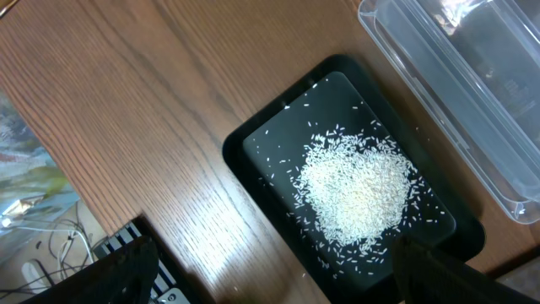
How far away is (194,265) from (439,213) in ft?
1.08

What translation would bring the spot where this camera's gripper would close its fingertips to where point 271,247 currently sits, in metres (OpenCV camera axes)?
(0.000, 0.093, 0.271)

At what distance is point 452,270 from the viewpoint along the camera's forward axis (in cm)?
7.2

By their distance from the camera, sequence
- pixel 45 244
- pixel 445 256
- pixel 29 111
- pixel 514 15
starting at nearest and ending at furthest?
pixel 445 256, pixel 514 15, pixel 29 111, pixel 45 244

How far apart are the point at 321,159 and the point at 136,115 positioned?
261 millimetres

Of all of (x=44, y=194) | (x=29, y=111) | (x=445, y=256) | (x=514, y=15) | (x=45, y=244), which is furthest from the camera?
(x=45, y=244)

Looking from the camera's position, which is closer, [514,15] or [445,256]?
[445,256]

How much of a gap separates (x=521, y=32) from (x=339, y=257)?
338 mm

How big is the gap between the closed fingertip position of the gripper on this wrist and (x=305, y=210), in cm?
26.6

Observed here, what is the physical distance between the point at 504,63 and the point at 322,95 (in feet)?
0.69

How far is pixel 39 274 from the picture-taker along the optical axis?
4.191 feet

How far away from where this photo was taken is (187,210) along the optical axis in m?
0.38

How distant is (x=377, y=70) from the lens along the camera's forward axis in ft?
1.10

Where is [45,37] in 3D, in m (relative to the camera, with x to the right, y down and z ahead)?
(-0.327, -0.166, 0.391)

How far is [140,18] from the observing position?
37.1 cm

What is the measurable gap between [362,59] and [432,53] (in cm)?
8.1

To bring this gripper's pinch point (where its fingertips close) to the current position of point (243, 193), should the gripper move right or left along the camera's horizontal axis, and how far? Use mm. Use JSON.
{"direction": "left", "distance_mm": 37}

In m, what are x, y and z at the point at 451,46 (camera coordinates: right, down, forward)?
(0.212, -0.124, 0.319)

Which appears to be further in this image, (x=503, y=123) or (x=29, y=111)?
(x=29, y=111)

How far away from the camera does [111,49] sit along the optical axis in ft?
1.24

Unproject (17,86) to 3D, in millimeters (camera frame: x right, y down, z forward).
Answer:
(-377, -98, 402)

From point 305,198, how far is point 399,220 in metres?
0.12

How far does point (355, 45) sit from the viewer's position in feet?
1.11

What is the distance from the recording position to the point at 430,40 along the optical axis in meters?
0.32

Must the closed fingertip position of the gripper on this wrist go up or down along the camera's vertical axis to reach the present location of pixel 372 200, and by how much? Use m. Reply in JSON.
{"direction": "down", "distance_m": 0.027}

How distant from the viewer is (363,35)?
33.6cm
